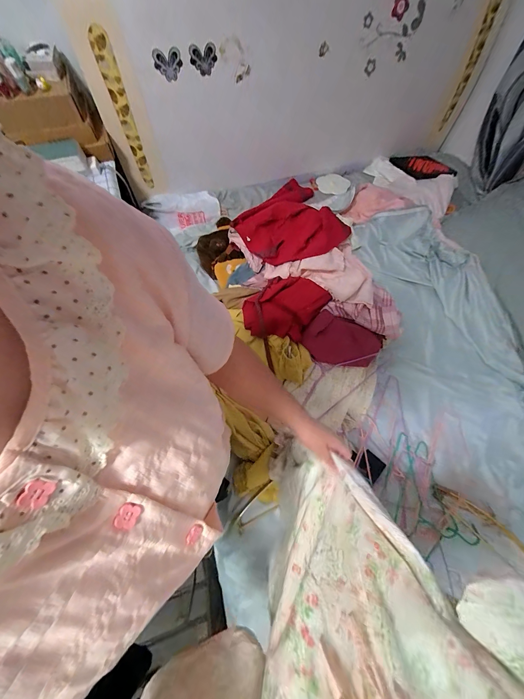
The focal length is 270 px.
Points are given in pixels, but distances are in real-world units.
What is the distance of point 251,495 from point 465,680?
55.1 cm

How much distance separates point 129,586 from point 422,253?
1.24 m

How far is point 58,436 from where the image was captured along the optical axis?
158 millimetres

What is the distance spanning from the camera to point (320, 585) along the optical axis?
34.0 centimetres

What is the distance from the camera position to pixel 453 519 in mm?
719

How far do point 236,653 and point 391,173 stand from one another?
1566mm

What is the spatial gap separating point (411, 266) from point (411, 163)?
1.611 feet

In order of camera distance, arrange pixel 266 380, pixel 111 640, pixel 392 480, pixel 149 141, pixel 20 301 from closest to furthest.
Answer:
pixel 20 301, pixel 111 640, pixel 266 380, pixel 392 480, pixel 149 141

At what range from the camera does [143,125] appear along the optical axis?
85.1 centimetres

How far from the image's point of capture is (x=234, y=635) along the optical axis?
1.309 feet

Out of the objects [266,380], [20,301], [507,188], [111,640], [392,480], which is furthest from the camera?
[507,188]

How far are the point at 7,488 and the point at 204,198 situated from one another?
1.15 metres

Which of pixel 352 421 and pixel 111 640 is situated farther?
pixel 352 421

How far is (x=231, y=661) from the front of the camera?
36.7 centimetres

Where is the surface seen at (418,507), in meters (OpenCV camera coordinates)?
(0.425, 0.429, 0.734)

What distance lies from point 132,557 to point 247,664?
12.76 inches

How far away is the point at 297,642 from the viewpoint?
298 millimetres

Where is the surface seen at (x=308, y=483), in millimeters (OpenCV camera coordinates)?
(80, 230, 462)

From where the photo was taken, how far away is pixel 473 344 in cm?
95.2

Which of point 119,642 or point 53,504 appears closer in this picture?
point 53,504

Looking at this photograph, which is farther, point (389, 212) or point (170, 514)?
point (389, 212)

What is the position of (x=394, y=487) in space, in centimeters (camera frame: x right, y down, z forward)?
(37.4, 39.0, 76.1)

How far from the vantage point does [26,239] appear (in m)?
0.14
